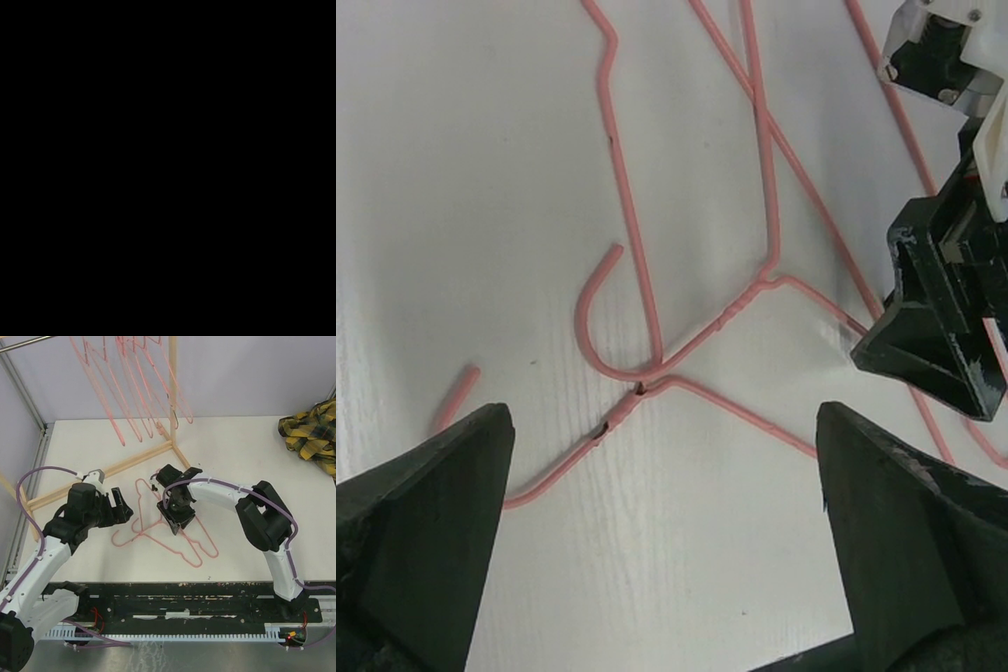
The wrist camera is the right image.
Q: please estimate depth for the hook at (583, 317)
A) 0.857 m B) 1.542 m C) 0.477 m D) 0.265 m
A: D)
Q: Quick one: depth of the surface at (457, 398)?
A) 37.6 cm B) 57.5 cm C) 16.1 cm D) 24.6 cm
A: D)
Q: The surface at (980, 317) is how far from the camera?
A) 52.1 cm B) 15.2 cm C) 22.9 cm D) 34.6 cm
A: C)
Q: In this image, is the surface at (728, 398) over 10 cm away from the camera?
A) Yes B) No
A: A)
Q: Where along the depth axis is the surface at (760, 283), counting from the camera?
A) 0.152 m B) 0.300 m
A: B)
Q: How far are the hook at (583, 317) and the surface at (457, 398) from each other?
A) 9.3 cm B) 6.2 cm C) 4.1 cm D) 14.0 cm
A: B)
